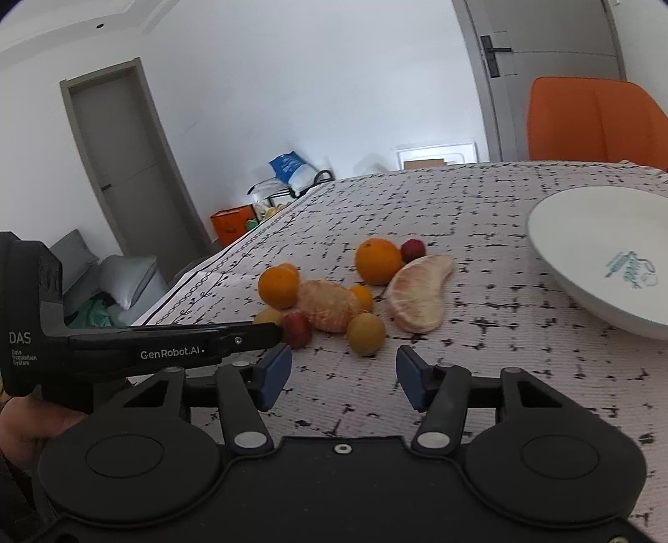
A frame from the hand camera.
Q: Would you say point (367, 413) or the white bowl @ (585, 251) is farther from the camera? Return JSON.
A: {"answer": "white bowl @ (585, 251)"}
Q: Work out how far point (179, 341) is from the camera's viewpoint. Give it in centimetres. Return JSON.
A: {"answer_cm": 14}
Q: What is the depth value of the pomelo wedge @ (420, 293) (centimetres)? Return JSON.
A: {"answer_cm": 22}
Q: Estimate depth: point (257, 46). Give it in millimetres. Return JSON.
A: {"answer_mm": 1592}
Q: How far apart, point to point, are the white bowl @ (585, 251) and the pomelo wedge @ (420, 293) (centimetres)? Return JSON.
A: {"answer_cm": 15}
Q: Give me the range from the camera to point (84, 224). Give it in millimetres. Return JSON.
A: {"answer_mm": 1671}
